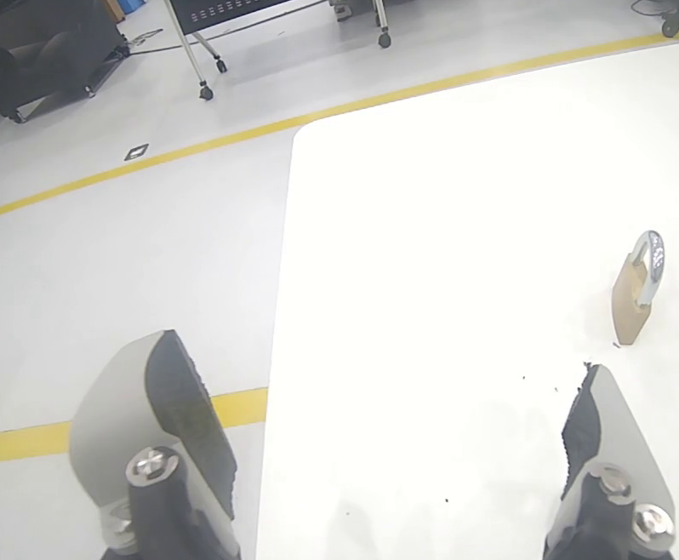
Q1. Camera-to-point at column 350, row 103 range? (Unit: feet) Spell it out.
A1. seven feet

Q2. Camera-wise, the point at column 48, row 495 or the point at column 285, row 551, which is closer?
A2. the point at column 285, row 551

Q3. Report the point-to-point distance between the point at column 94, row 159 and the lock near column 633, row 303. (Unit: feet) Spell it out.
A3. nine feet

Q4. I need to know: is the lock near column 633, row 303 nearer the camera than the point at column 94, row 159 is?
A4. yes

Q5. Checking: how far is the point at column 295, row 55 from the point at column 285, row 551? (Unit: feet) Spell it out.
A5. nine feet

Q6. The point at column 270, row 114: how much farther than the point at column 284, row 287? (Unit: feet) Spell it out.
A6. six feet

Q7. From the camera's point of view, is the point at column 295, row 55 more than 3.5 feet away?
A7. yes

